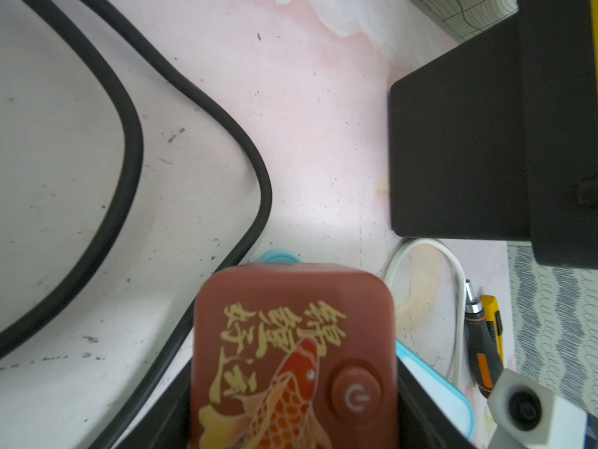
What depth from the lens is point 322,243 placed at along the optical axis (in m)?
0.185

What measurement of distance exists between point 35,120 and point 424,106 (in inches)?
9.63

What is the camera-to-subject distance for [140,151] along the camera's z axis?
0.343 feet

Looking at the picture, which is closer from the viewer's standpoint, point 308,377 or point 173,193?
point 308,377

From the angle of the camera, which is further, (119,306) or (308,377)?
(119,306)

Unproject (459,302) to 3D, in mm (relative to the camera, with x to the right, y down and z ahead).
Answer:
(194, 88, 312)

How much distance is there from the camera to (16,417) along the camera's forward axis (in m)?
0.087

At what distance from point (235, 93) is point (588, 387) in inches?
28.15

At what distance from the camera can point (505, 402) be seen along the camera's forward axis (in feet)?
0.522

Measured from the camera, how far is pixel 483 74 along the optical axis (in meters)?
0.176

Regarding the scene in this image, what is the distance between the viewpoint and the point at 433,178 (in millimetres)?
205

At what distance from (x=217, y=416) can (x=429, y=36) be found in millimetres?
403

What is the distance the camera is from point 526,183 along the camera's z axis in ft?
0.509

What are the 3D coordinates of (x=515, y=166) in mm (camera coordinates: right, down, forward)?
(135, -34, 160)

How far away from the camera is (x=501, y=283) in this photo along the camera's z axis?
0.439 meters

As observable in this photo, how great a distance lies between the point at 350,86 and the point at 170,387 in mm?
223

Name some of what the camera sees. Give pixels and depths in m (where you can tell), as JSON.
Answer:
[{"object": "screwdriver", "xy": [481, 350], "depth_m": 0.318}, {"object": "red-brown plug block", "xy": [293, 350], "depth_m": 0.065}, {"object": "teal socket strip", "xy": [439, 389]}]

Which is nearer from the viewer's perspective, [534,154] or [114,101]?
[114,101]
